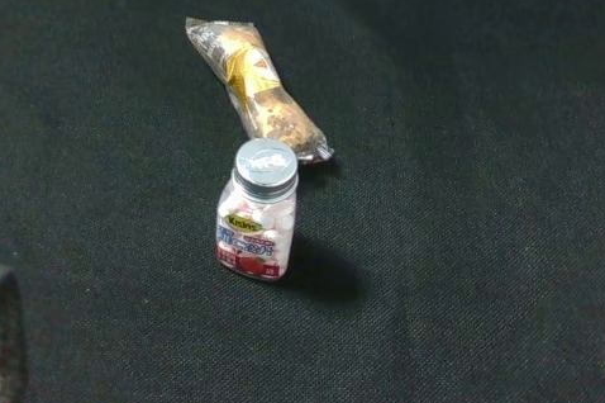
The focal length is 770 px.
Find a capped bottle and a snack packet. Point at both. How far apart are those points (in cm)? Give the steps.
Capped bottle: at (257, 216), depth ≈ 38.5 cm
Snack packet: at (257, 90), depth ≈ 47.3 cm
Gap across the image ≈ 6.6 cm
Depth gap = 47.3 − 38.5 = 8.8 cm
Total distance = √(gap across the image² + depth gap²) = √(6.6² + 8.8²) = 11.0 cm
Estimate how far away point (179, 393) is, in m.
0.380
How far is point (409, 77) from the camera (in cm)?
54.6
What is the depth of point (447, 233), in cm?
46.0
